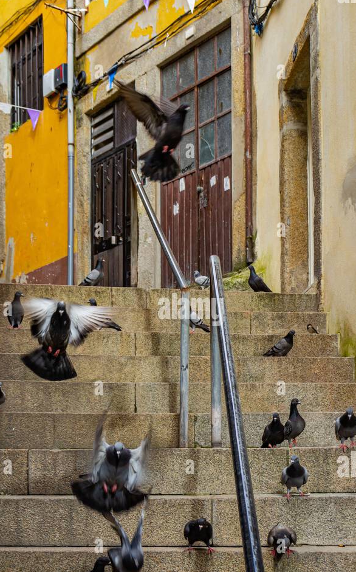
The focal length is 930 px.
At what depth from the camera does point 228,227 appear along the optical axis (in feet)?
33.0

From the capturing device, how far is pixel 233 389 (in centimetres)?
351

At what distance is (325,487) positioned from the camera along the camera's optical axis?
432 centimetres

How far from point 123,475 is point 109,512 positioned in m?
0.18

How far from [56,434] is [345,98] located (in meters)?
3.27

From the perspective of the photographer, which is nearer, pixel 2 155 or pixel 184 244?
pixel 184 244

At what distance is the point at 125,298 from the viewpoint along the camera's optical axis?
6664 millimetres

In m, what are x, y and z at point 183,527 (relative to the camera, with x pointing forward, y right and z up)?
(3.92, 0.02, -1.03)

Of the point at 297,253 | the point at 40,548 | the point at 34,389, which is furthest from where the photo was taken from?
the point at 297,253

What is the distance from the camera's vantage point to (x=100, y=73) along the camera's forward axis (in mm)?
12614

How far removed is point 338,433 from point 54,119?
9.74 m

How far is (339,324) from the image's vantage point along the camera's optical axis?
21.2 ft

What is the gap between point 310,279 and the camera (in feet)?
27.7

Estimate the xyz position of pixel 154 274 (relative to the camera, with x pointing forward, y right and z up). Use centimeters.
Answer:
(1126, -28, 14)

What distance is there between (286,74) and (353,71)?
233 centimetres

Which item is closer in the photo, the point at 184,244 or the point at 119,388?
the point at 119,388

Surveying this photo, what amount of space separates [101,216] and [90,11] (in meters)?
2.81

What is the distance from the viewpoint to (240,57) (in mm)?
9970

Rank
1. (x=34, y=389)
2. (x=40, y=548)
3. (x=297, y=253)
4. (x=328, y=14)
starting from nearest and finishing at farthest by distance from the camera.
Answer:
(x=40, y=548) → (x=34, y=389) → (x=328, y=14) → (x=297, y=253)

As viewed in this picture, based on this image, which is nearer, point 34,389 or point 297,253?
point 34,389

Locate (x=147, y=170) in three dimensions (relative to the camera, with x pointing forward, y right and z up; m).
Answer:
(7.06, -0.23, 0.86)

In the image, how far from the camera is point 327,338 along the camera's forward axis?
20.9 ft

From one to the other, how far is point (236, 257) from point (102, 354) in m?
4.32
